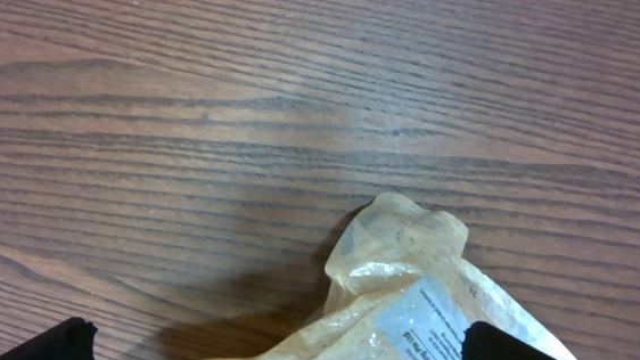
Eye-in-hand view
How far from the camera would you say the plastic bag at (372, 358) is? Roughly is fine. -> I'd estimate 15 cm.
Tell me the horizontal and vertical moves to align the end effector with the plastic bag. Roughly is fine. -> That's 3 cm right and 5 cm down.
